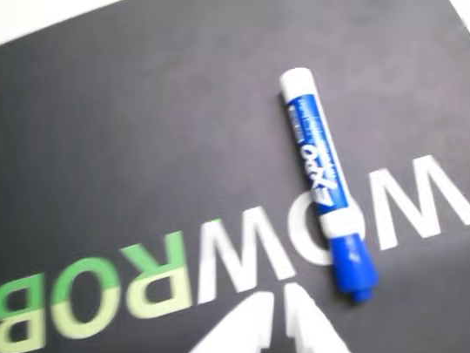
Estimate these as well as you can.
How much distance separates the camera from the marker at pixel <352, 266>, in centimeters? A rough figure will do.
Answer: Around 13 cm
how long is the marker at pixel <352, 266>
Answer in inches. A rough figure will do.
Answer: Around 5 in
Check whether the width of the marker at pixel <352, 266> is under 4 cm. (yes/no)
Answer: Yes
